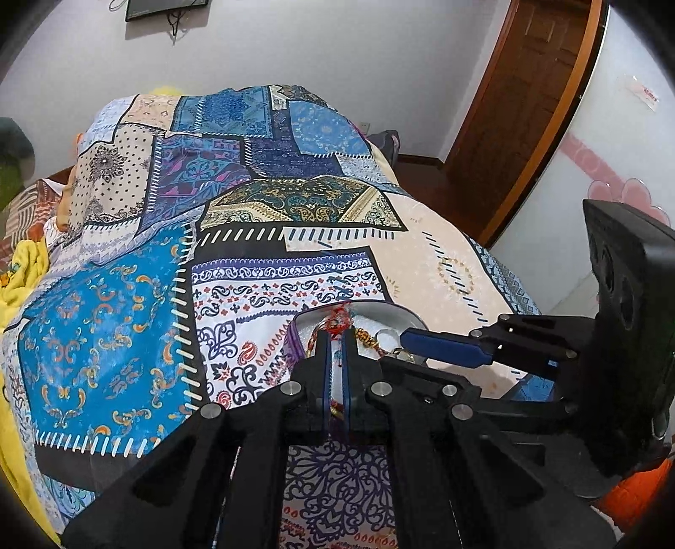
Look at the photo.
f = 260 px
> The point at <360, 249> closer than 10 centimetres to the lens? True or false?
False.
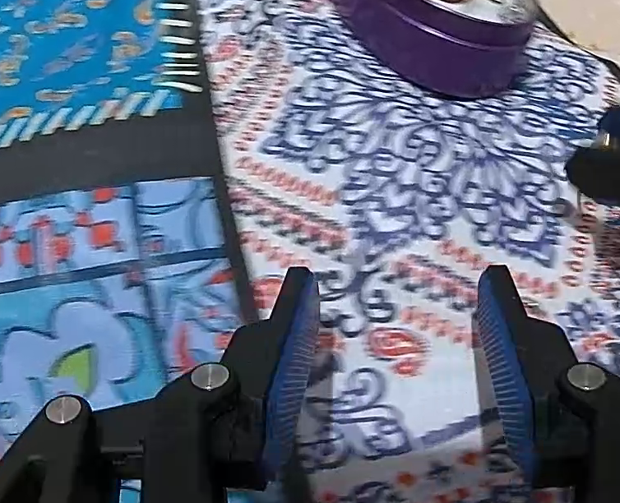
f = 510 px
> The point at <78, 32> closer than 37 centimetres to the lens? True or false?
True.
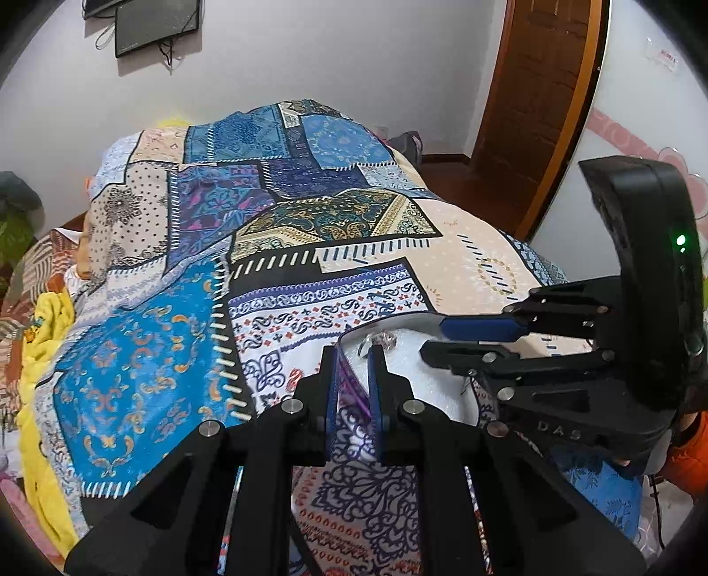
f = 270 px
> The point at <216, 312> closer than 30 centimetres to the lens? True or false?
True.
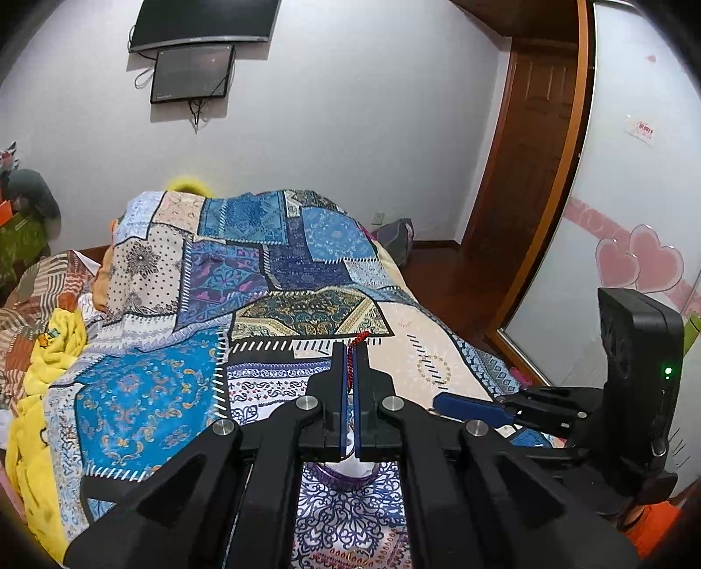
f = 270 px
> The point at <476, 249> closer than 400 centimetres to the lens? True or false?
True.
